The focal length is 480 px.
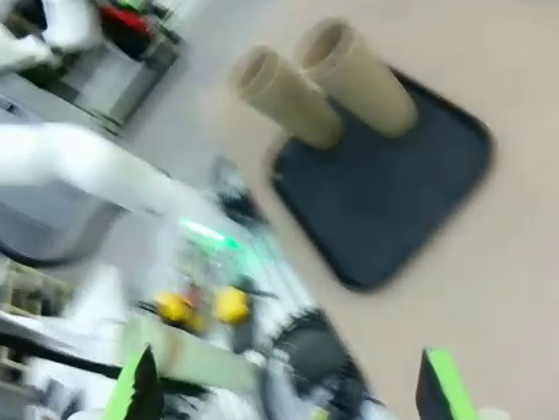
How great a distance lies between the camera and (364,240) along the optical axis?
599mm

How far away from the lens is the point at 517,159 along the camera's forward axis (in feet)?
1.618

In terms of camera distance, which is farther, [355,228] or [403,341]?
[355,228]

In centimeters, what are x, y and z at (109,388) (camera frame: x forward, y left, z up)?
(106.1, 41.6, -43.3)

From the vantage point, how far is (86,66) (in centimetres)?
386.4

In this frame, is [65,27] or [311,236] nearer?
[311,236]

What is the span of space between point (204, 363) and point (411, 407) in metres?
0.412

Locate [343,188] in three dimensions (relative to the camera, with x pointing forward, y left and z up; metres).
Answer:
(0.664, -0.090, 0.030)

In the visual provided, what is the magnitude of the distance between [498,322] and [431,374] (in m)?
0.364

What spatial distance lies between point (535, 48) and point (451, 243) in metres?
0.279

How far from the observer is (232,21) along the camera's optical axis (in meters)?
3.447

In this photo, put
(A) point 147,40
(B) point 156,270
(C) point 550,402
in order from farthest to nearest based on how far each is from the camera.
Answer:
(A) point 147,40 → (B) point 156,270 → (C) point 550,402

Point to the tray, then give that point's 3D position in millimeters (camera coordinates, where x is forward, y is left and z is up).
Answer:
(382, 180), at (619, -135, 39)

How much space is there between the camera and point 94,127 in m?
4.012

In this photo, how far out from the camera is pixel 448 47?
2.078 feet

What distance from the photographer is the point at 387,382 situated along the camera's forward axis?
49.3 cm

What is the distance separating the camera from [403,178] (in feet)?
1.956

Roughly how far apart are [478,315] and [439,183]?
0.567 feet
